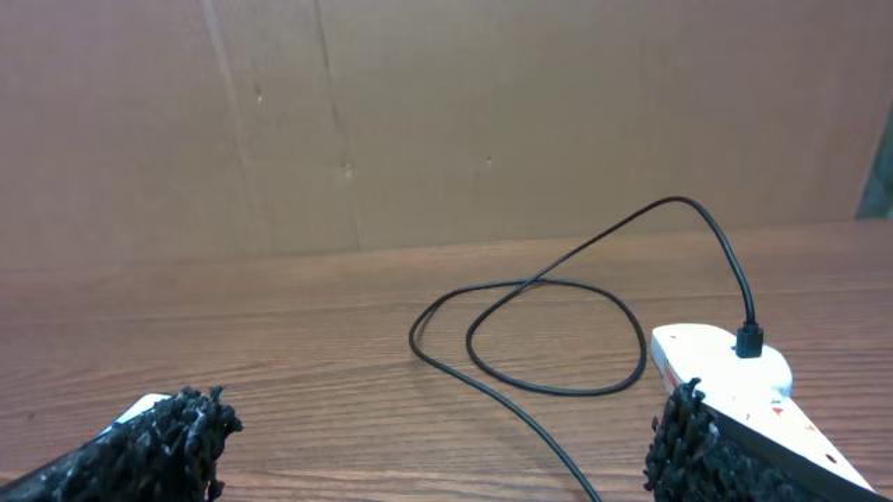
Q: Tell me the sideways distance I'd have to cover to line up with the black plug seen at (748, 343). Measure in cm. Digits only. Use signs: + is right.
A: +19.6
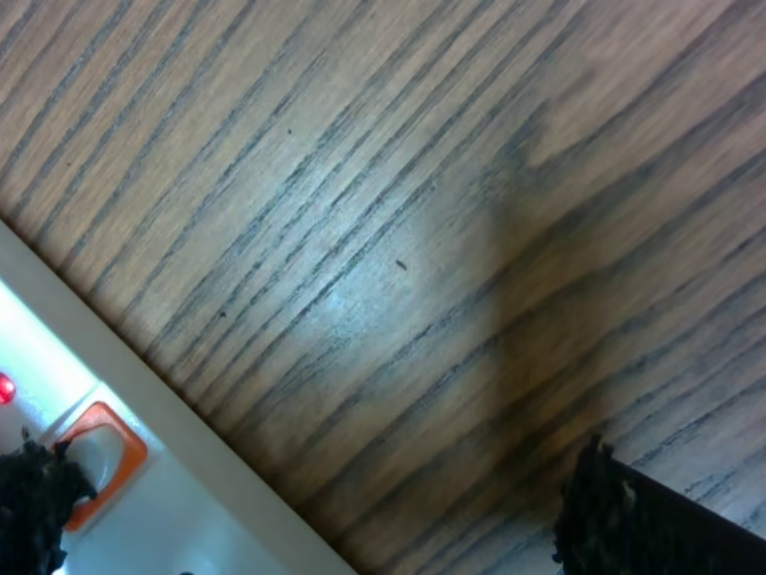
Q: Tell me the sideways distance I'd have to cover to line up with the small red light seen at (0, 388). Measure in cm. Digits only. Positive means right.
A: -6.4
